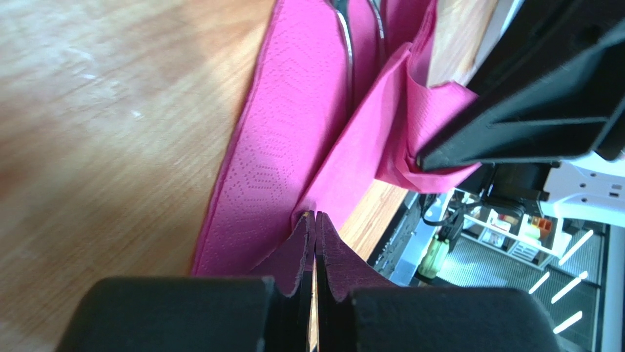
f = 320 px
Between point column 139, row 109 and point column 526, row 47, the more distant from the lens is point column 526, row 47.
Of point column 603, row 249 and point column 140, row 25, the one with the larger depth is point column 603, row 249.
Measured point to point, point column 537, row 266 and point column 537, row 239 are 33.9cm apart.
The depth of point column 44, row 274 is 6.2cm.
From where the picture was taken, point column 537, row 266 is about 384.7cm away.
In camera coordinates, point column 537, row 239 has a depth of 397.0cm.
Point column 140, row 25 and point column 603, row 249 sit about 514.9cm from each other.
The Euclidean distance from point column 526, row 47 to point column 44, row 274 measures 17.5cm.
